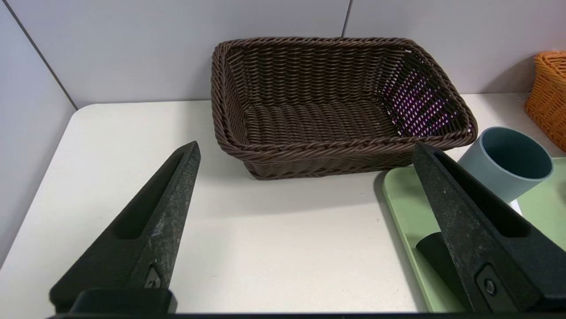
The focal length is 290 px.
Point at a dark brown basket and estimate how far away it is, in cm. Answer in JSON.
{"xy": [329, 103], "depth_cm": 45.9}
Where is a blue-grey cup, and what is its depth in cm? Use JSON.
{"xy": [502, 153], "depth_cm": 32.8}
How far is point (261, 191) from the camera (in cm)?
36.3
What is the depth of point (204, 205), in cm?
34.6
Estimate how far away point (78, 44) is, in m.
0.363
